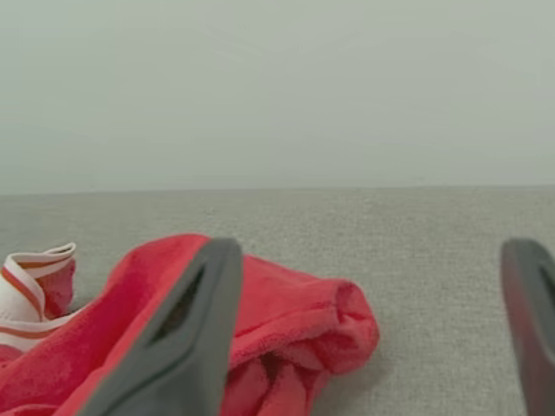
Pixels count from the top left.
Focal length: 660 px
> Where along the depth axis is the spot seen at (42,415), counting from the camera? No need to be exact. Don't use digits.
Twenty-three centimetres.
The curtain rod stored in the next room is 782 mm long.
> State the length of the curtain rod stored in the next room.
The curtain rod is 782 mm long.
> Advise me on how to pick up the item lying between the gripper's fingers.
Pinch a raised fold of the soft fabric and lift it slowly so that it doesn't slip or snag.
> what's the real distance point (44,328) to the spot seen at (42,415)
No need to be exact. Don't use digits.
Seven centimetres.
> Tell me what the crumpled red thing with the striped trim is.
It is a piece of soft, plush-looking fabric, possibly a garment or a towel.
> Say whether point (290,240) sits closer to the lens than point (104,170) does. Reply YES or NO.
YES.
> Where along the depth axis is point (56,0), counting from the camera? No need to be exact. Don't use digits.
Sixty-nine centimetres.
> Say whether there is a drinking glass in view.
No, there is no drinking glass in view.
